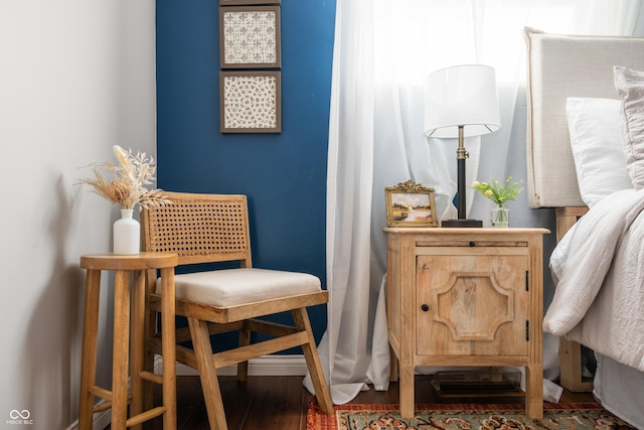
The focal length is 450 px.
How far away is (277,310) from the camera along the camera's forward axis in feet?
4.88

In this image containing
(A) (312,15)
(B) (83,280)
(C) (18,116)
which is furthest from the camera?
(A) (312,15)

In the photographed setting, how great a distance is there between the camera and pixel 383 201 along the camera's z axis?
2029 mm

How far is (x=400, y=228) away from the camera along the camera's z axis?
5.68ft

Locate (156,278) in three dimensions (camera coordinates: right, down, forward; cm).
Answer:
(-61, 23, 167)

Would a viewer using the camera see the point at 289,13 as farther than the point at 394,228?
Yes

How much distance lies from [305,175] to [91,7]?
1033mm

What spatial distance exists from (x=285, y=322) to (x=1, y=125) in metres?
1.35

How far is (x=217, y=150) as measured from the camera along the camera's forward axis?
6.79ft

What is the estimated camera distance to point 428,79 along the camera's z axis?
70.5 inches

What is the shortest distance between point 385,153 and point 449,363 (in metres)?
0.93

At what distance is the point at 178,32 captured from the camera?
6.82ft

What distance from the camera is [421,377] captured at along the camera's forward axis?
2018 millimetres

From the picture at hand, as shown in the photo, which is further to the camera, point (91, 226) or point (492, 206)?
point (492, 206)

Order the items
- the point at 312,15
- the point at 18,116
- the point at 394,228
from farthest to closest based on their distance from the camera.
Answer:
the point at 312,15 → the point at 394,228 → the point at 18,116

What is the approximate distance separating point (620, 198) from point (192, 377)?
1.83 metres

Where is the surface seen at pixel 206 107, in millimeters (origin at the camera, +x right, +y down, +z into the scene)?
(-531, -496, 2074)

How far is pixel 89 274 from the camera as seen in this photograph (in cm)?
133

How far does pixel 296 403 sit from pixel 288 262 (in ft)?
1.99

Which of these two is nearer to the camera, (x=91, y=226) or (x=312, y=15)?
(x=91, y=226)

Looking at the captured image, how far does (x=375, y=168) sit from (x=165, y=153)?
0.96 meters

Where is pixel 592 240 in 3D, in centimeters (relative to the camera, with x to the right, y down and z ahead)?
(86, 8, 143)

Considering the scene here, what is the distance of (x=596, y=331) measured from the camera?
1.41 meters
